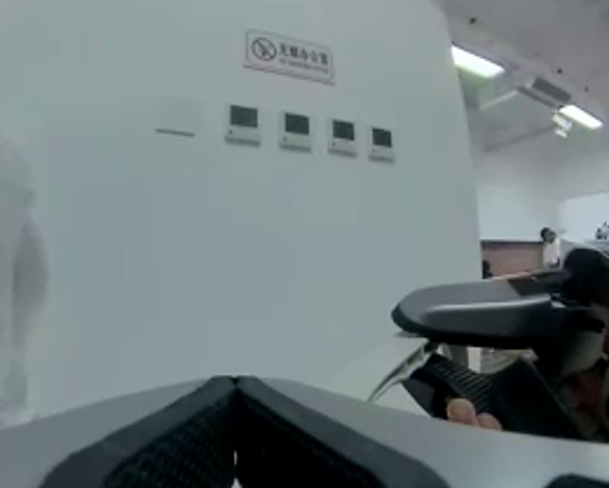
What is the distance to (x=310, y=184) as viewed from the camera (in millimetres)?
839

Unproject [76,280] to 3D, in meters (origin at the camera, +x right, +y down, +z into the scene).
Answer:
(-0.432, 0.078, 0.587)

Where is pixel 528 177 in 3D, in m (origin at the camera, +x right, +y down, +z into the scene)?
(3.392, -0.930, 5.030)

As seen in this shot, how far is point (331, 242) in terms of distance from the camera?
858 millimetres

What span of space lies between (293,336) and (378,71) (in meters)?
0.77

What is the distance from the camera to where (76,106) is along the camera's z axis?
23.23 inches

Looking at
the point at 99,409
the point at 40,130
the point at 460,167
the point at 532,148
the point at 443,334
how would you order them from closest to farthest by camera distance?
the point at 99,409 → the point at 443,334 → the point at 40,130 → the point at 460,167 → the point at 532,148

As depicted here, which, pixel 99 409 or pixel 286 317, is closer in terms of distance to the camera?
pixel 99 409

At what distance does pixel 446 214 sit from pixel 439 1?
2.754 feet

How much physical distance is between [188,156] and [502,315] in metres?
0.67

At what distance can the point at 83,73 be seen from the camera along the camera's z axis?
59.5 centimetres

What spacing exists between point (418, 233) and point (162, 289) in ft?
2.26

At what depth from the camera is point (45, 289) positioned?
55.7 centimetres

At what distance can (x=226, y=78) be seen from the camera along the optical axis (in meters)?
0.75

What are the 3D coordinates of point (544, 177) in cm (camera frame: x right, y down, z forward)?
(384.3, -97.2, 524.1)

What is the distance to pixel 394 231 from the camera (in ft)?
3.13

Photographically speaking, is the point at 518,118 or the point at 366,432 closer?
the point at 366,432

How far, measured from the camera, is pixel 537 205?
16.691 ft

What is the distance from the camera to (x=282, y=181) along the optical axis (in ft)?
2.64

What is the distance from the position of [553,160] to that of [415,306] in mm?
6685

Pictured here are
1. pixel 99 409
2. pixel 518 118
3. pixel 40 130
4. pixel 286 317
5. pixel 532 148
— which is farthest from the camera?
pixel 532 148

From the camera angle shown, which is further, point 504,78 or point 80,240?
point 504,78

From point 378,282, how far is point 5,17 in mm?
1098
